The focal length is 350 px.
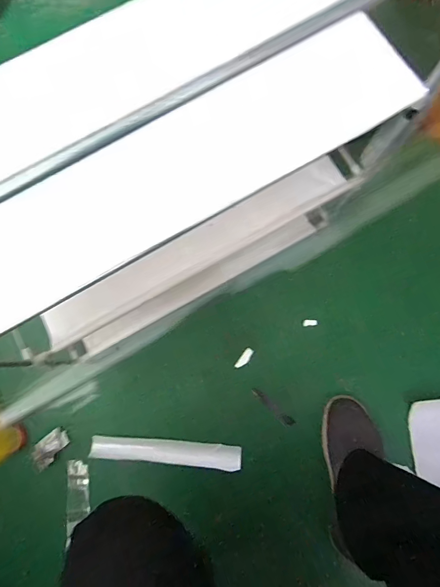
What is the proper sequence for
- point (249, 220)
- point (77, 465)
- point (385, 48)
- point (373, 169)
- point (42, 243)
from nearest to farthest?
1. point (385, 48)
2. point (42, 243)
3. point (373, 169)
4. point (249, 220)
5. point (77, 465)

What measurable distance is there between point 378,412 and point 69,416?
0.62m

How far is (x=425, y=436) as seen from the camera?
0.68 m

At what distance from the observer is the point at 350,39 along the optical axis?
41.3 cm

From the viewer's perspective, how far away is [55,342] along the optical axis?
1.705 ft

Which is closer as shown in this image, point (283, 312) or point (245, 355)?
point (245, 355)

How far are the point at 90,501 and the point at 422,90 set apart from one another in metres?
0.82

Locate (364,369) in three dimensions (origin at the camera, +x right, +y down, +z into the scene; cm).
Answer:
(30.8, 16.2, 74.6)

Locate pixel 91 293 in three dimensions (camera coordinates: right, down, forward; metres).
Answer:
(-0.195, 0.000, 0.531)

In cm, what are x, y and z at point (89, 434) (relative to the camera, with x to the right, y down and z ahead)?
(-25.8, 27.9, 69.3)

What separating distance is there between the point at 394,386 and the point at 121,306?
1.885ft

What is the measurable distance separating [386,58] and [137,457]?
0.72m

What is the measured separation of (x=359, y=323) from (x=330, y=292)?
93 mm

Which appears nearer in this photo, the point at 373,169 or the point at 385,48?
the point at 385,48

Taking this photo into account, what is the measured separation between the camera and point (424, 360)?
743 millimetres

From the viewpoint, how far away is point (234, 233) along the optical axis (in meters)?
0.61

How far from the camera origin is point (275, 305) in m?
0.78

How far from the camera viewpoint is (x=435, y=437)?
68.7cm

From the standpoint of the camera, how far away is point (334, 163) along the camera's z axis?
56.5 centimetres

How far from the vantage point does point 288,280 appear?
2.524 ft

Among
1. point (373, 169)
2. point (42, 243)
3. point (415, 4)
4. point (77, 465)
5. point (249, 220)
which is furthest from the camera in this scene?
point (415, 4)

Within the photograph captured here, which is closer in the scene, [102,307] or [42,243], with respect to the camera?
[42,243]

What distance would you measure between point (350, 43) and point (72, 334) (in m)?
0.53
